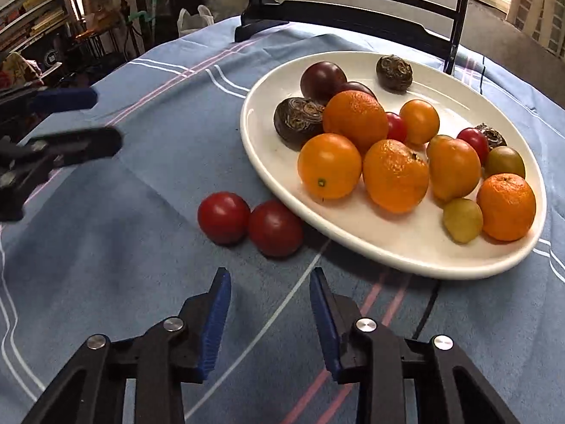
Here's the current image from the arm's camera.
If you nudge a selection box from the red tomato at [223, 213] to the dark wrinkled fruit at [394, 72] on this image using arrow keys, do you press left or right?
[A] right
[B] left
Answer: [A] right
If the red tomato at [223, 213] and the dark wrinkled fruit at [394, 72] were towed in a line straight toward the camera, would the red tomato at [223, 213] be in front?
[A] no
[B] yes
Answer: [B] yes
Asked to hand over the left-hand one of the two as seen in the picture, which would you give, the red tomato at [223, 213] or the dark wrinkled fruit at [394, 72]?
[A] the dark wrinkled fruit
[B] the red tomato
Answer: [B] the red tomato
If a portrait-mode effect kept the foreground crisp and blurred the background, which of the red tomato at [223, 213] or the dark wrinkled fruit at [394, 72] would end up blurrier?
[A] the red tomato
[B] the dark wrinkled fruit
Answer: [B] the dark wrinkled fruit
